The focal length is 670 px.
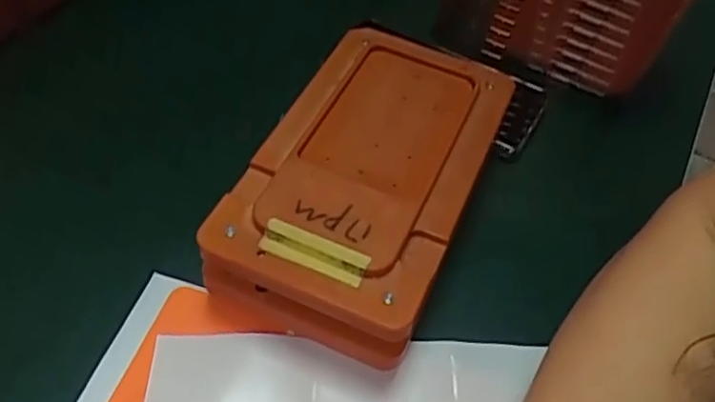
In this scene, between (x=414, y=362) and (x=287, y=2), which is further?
(x=287, y=2)

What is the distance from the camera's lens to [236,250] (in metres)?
0.33

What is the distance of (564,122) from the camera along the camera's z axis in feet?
1.64

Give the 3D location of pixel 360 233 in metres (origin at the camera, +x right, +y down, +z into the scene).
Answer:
(0.002, 0.016, 0.329)

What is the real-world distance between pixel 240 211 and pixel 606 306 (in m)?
0.18

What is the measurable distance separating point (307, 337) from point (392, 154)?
0.11 metres

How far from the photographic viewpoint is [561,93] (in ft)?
1.67

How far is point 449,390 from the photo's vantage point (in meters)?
0.35

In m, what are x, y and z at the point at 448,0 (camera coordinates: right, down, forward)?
(0.078, -0.172, 0.572)

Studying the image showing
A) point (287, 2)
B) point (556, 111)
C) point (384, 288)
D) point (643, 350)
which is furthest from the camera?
point (287, 2)

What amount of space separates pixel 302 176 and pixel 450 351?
0.12m

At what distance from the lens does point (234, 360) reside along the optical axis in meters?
0.35

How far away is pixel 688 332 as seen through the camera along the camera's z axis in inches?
10.44

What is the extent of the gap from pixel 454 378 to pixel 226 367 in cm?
11.9

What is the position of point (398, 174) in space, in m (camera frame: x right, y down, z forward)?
(0.023, -0.014, 0.365)

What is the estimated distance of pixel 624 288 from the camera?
11.79 inches

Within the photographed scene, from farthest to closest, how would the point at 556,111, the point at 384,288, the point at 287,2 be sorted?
the point at 287,2, the point at 556,111, the point at 384,288

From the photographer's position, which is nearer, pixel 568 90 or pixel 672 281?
pixel 672 281

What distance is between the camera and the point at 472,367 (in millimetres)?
356

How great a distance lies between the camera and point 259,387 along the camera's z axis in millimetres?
343

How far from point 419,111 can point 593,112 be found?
7.33 inches

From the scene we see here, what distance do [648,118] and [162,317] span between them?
390mm

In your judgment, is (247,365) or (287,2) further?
(287,2)
